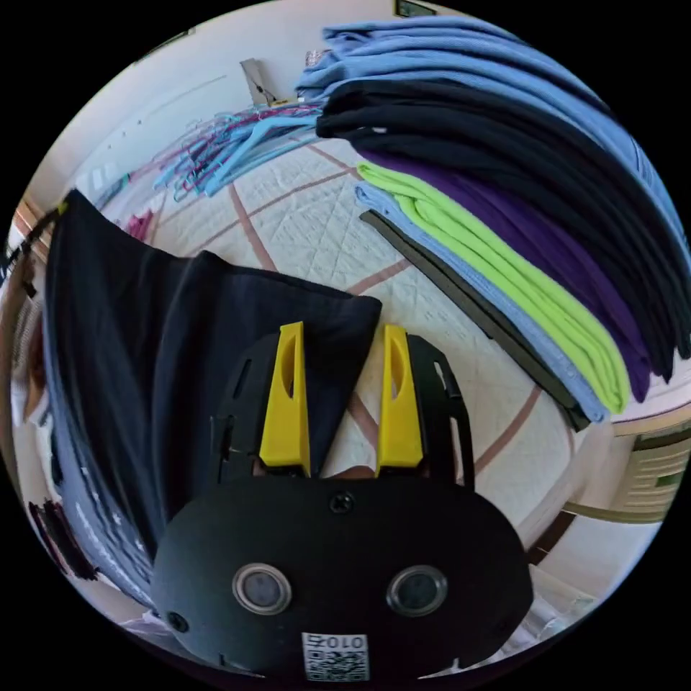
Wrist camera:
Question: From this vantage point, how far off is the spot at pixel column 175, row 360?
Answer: About 14.6 centimeters

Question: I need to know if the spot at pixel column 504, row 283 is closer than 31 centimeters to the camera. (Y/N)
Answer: Y

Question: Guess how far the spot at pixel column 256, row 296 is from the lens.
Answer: About 16.7 centimeters

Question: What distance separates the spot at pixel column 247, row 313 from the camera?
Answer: About 16.3 centimeters

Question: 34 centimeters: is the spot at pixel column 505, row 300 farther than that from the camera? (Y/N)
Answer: N

